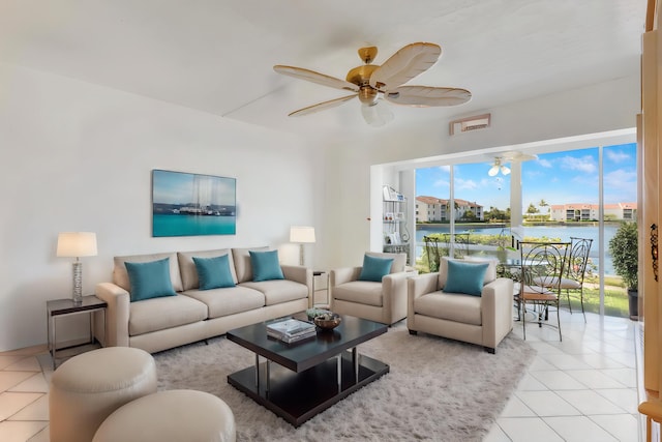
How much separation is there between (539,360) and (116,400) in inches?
132

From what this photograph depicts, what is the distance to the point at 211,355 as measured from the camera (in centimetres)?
325

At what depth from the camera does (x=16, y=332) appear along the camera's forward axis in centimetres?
329

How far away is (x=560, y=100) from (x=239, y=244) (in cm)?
449

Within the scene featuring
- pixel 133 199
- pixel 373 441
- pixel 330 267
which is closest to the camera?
pixel 373 441

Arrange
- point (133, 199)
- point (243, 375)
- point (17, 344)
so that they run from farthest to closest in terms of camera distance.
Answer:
point (133, 199) → point (17, 344) → point (243, 375)

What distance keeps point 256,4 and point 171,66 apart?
1.38 m

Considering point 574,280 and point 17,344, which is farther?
point 574,280

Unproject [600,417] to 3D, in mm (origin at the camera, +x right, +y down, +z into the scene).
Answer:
(1794, 1308, 2260)

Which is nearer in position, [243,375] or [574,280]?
[243,375]

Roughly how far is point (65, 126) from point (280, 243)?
10.3ft

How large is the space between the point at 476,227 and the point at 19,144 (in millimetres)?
6312

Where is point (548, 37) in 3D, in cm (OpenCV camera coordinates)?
(175, -147, 273)

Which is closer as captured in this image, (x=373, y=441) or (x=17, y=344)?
(x=373, y=441)

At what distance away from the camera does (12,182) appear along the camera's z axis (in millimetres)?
3250

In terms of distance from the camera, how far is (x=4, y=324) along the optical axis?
3.23m

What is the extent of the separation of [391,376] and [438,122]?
11.8ft

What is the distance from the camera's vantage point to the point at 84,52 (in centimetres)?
298

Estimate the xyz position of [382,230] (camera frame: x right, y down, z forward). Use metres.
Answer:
(0.92, 0.17, 6.12)

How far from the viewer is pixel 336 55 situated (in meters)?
3.02

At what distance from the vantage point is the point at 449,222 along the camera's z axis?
633cm

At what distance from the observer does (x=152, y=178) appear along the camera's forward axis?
416 centimetres

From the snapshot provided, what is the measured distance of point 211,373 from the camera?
287 cm
